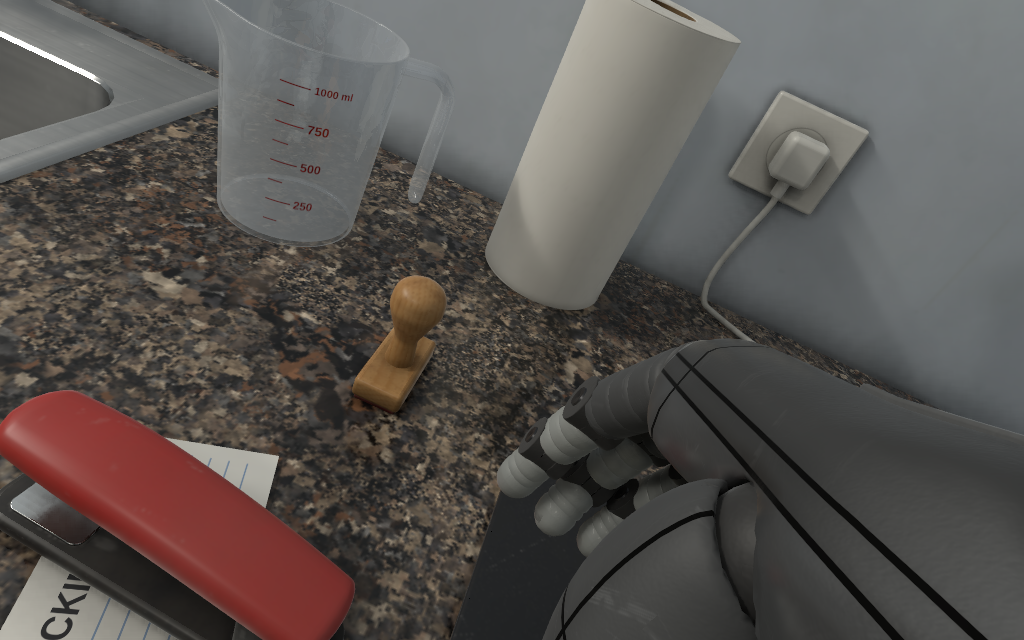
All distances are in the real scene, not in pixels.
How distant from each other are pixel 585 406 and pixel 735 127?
1.607ft

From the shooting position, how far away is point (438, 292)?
34.7 cm

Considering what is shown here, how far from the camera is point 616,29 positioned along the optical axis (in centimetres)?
40.3

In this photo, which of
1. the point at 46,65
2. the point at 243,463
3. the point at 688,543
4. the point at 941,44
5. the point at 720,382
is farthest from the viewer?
the point at 46,65

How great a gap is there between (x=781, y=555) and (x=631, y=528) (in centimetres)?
2.1

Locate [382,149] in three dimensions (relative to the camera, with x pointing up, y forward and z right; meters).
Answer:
(0.173, 0.632, -0.132)

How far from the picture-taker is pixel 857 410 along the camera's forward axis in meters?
0.07

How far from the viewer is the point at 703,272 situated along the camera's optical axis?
635 millimetres

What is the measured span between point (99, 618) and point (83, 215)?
27.3 centimetres

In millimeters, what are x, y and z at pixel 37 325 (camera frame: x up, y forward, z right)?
(-3, 324, -247)

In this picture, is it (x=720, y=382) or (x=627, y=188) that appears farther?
(x=627, y=188)

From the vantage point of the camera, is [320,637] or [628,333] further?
[628,333]

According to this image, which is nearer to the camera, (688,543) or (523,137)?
(688,543)

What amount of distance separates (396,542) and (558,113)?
30.9 cm

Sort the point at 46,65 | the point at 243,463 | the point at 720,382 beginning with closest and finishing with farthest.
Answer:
the point at 720,382
the point at 243,463
the point at 46,65

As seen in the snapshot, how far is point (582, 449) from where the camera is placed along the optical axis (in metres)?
0.15

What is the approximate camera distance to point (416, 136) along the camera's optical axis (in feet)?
2.08

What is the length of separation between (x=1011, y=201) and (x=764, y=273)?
0.673ft

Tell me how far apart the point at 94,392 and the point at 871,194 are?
0.60 m

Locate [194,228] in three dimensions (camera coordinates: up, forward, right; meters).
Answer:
(0.063, 0.430, -0.220)

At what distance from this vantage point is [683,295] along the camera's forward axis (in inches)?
24.61

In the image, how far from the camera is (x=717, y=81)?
0.43 m

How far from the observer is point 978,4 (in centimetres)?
47.3
